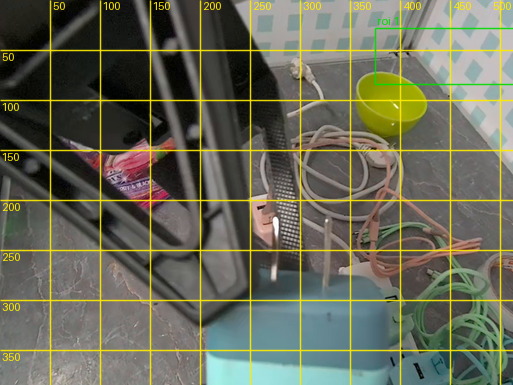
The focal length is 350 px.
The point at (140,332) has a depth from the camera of 35.7 cm.
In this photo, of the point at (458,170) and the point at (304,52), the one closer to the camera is the point at (458,170).
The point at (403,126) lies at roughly 50.2 cm from the camera.
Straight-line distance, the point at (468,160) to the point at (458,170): 3.4 cm.
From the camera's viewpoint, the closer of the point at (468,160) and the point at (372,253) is the point at (372,253).
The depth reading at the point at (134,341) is 35.2 cm.
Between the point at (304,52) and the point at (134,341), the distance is 60.3 cm.
